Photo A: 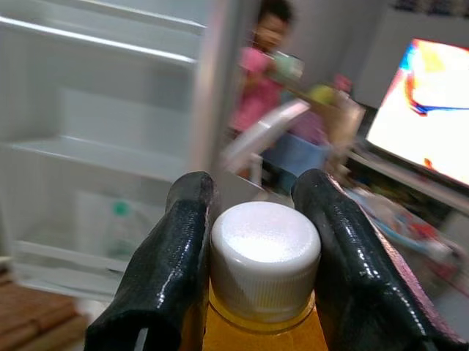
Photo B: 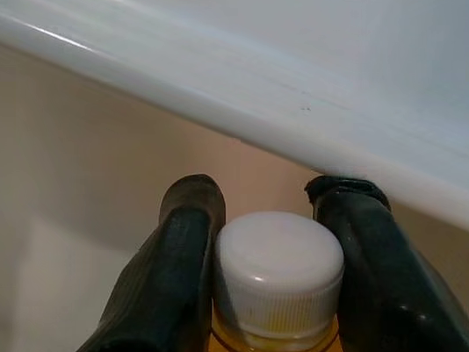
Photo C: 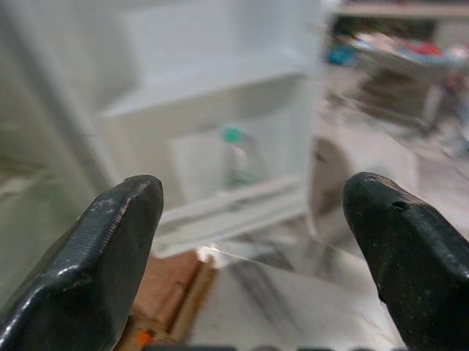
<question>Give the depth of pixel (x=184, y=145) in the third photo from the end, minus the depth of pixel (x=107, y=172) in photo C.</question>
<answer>9.2 centimetres.</answer>
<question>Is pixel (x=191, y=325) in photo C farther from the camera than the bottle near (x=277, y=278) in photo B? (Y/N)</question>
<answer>Y.</answer>
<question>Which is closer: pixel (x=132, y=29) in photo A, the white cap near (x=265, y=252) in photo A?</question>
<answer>The white cap near (x=265, y=252) in photo A.</answer>
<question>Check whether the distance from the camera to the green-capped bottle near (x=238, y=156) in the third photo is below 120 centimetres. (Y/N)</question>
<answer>Y.</answer>
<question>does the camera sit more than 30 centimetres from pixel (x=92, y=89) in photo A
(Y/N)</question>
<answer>Y.</answer>
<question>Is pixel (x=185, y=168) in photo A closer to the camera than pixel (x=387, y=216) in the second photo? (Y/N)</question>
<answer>N.</answer>
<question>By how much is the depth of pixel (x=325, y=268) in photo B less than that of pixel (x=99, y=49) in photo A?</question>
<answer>41.9 centimetres.</answer>
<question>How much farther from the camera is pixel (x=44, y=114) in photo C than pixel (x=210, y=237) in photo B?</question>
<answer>37.9 centimetres.</answer>
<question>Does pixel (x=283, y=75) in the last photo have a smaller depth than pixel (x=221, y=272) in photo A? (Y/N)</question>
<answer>N.</answer>
